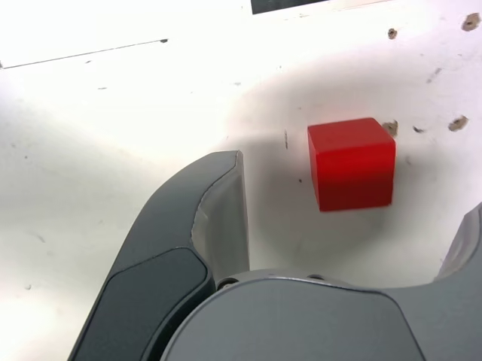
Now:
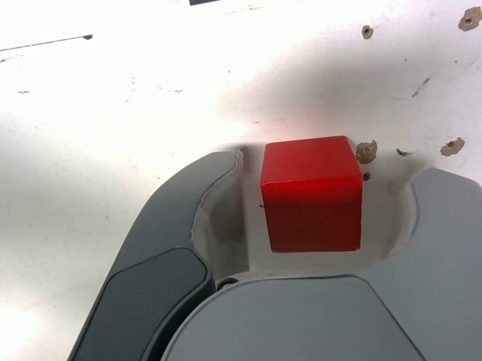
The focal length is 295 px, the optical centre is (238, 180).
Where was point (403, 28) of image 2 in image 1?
[419, 30]
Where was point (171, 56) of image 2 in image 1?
[232, 55]
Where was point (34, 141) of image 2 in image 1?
[104, 130]
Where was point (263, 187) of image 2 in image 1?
[317, 156]
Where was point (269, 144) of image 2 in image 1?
[311, 126]
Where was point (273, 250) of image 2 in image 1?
[320, 210]
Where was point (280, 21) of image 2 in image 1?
[323, 26]
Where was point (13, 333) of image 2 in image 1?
[58, 316]
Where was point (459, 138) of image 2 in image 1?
[463, 117]
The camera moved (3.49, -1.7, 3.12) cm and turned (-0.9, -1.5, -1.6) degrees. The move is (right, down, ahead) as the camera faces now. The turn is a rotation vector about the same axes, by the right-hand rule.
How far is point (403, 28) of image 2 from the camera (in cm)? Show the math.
In image 1: (419, 30)
Lens distortion: small
Without the rotation = (419, 30) rotated by (0.9, 1.5, 1.6) degrees = (436, 27)
Parallax in x = 436 − 403 = 33 px
Pixels from centre = 436 − 238 = 198 px
Depth = (focal length × move right − pixels from centre × move ahead) / parallax = (295 × 3.49 − 198 × 3.12) / 33 = (1029.55 − 617.76) / 33 = 411.79 / 33 = 12.5 cm
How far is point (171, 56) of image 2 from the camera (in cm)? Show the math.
In image 1: (232, 55)
Lens distortion: small
Without the rotation = (232, 55) rotated by (0.9, 1.5, 1.6) degrees = (243, 49)
Parallax in x = 243 − 171 = 72 px
Pixels from centre = 243 − 238 = 5 px
Depth = (focal length × move right − pixels from centre × move ahead) / parallax = (295 × 3.49 − 5 × 3.12) / 72 = (1029.55 − 15.6) / 72 = 1013.95 / 72 = 14.1 cm
